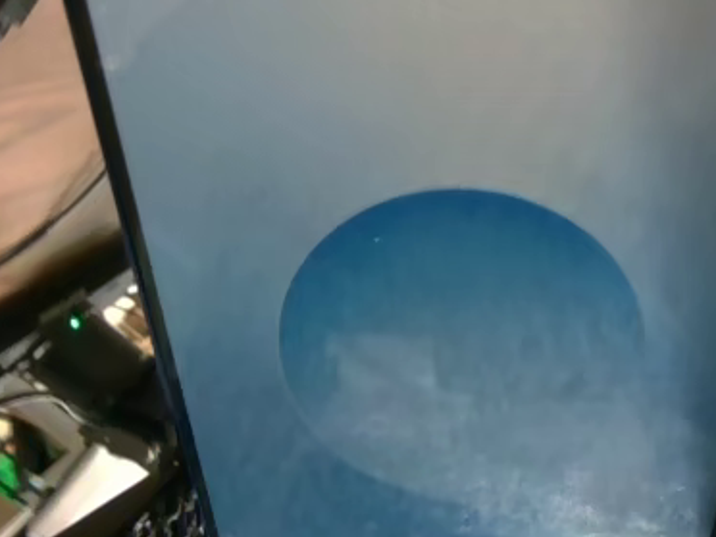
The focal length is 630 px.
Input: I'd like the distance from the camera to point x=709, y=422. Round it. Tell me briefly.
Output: Roughly 7 cm from the viewpoint.
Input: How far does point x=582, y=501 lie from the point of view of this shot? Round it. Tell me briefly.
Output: 8 cm, roughly.
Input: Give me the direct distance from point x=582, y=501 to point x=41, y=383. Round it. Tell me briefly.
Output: It comes to 51 cm.
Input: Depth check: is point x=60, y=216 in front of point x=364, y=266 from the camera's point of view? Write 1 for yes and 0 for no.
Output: 0
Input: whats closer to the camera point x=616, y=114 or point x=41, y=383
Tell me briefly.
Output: Point x=616, y=114 sits closer.
